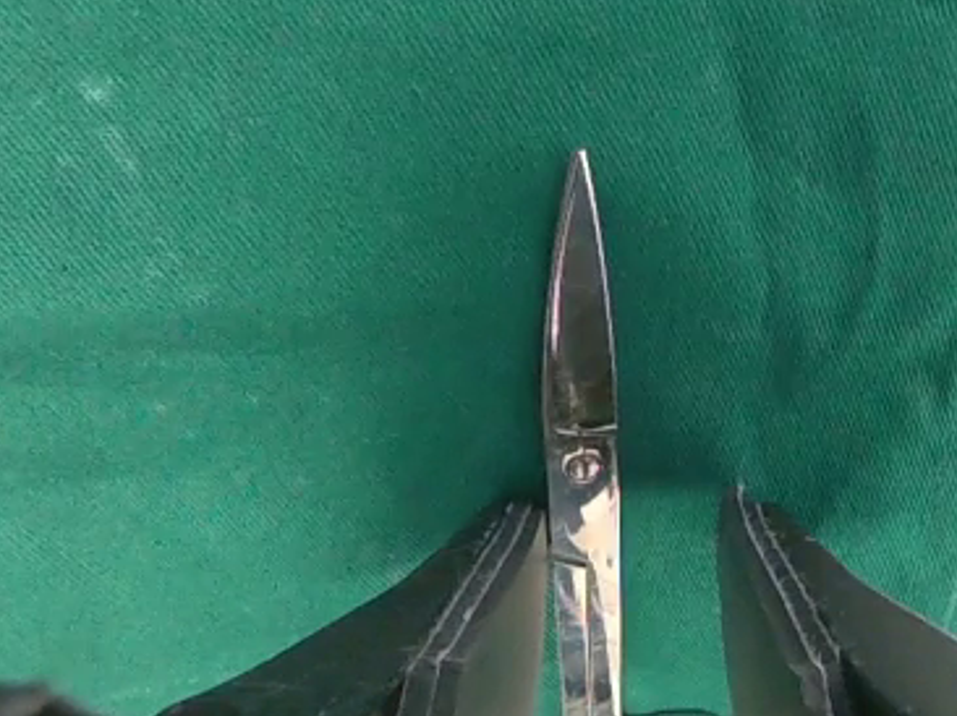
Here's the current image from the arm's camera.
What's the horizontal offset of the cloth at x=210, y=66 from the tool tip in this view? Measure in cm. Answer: left by 4.0 cm
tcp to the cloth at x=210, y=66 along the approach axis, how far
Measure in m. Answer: 0.009 m
